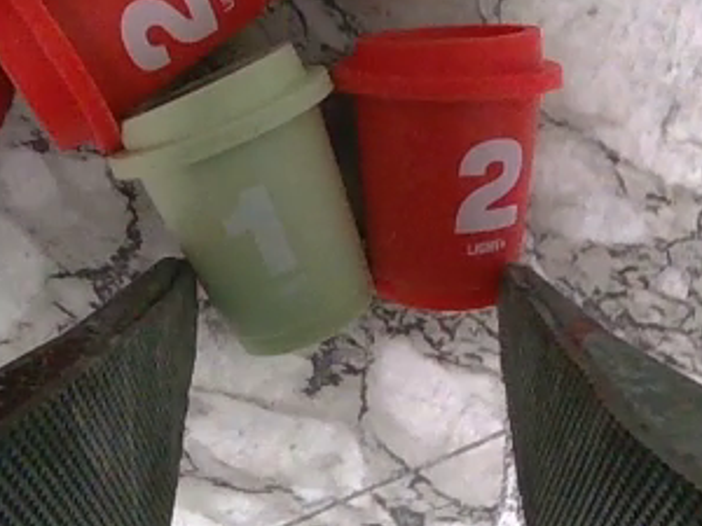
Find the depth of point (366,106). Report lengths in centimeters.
That's 14.4 centimeters.

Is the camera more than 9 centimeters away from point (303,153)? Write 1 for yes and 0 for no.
1

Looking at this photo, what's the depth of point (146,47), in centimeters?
13.3 centimeters.

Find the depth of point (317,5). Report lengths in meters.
It's roughly 0.161 meters from the lens.

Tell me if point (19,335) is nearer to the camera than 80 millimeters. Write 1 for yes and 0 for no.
0

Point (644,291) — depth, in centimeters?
About 17.5 centimeters from the camera.

